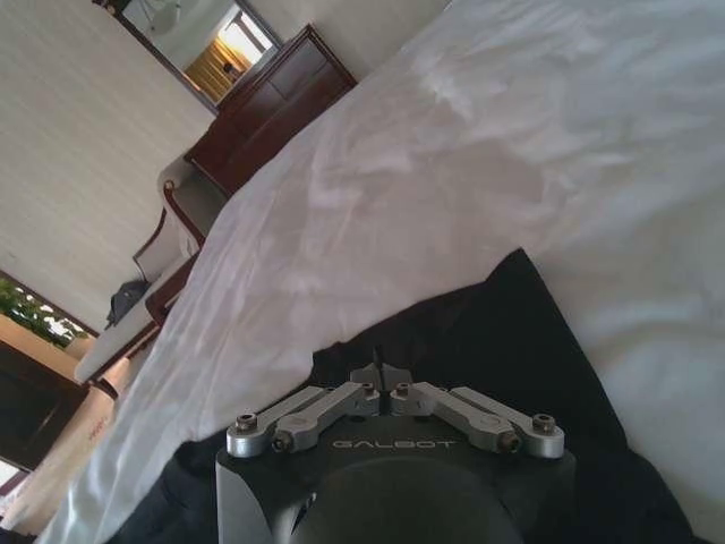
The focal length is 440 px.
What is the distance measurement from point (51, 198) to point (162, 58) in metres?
1.474

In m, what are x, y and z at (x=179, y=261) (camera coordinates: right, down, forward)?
(-1.352, -0.111, 3.354)

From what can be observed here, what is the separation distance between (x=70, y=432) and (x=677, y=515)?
15.698 ft

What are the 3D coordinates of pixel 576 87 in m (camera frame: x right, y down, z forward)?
(0.188, -0.163, 0.381)

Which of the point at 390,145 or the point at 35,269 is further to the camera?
the point at 35,269

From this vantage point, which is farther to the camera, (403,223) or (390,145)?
(390,145)

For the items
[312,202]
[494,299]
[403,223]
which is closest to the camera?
[494,299]

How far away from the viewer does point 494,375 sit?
0.842 ft

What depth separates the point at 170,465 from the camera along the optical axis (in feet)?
1.348

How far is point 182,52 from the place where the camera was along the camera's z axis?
9.794 ft

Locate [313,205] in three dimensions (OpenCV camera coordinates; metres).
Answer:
(-0.074, -0.116, 0.733)

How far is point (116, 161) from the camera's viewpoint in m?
3.350

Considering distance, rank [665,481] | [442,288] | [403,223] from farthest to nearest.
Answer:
[403,223]
[442,288]
[665,481]

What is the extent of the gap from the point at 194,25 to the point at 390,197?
3.076 meters

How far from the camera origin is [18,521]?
10.128ft

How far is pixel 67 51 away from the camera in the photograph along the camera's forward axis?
2971 millimetres

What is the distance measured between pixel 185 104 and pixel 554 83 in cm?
328.6

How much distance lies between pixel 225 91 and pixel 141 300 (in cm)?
168.6

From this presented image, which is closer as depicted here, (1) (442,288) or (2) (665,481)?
(2) (665,481)

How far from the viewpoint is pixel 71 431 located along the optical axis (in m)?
3.875

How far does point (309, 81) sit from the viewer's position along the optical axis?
271.9 centimetres

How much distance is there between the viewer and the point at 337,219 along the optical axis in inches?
23.26

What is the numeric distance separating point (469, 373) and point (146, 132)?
357.9 cm
